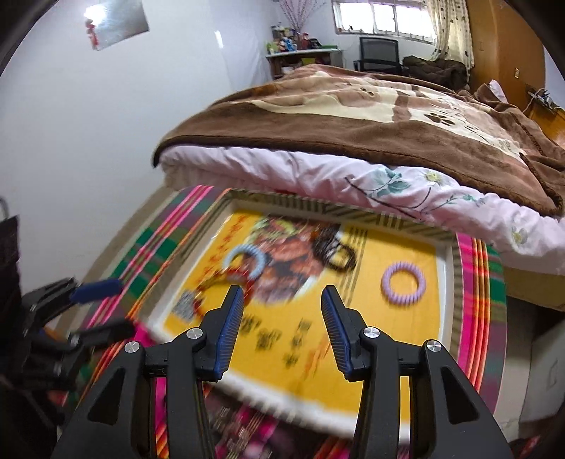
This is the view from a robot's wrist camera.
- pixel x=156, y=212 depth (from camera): 52.5 inches
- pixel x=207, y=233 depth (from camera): 11.8 inches
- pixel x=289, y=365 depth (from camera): 7.1 inches
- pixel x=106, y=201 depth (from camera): 38.7 inches
